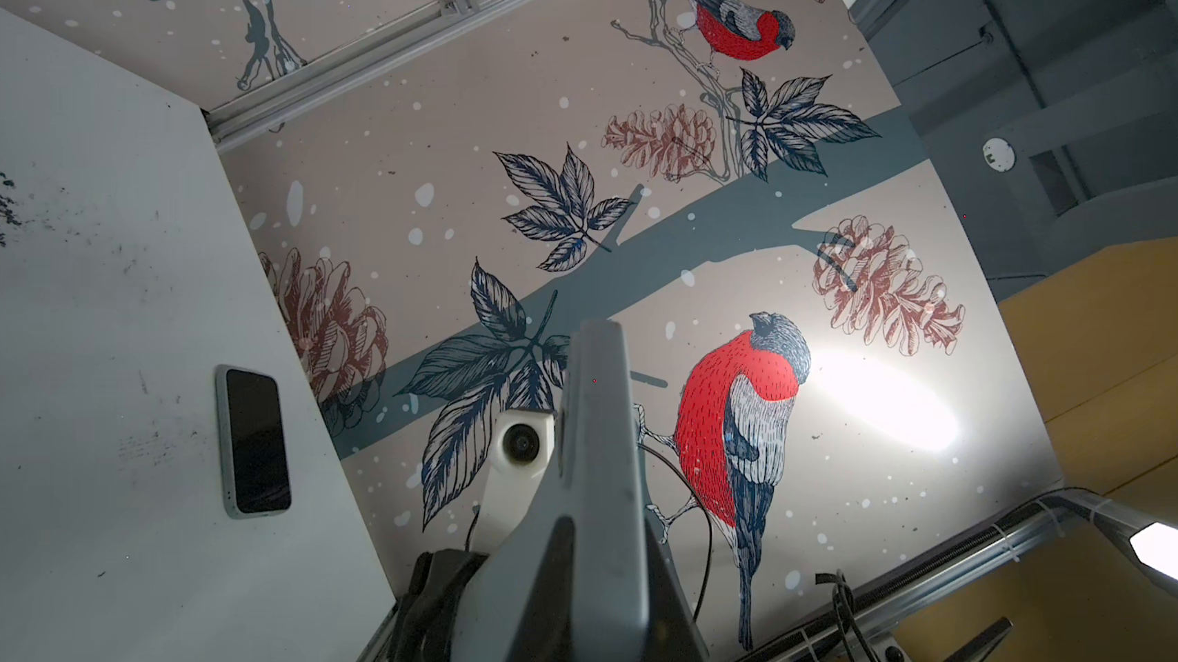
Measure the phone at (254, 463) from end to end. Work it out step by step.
True size ≈ 14.8 cm
Edges: (245, 369), (259, 515)
Size in the image = sqrt((259 - 245)^2 + (515 - 369)^2) = 147 px
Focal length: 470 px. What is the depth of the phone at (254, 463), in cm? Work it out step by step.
Distance from the camera = focal length * true size / size in the image = 470 * 14.8 / 147 = 47.3 cm
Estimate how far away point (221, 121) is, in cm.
70.8
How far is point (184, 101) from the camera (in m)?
0.636
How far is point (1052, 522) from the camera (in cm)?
66.7
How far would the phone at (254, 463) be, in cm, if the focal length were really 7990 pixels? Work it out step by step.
Distance from the camera = focal length * true size / size in the image = 7990 * 14.8 / 147 = 804.4 cm
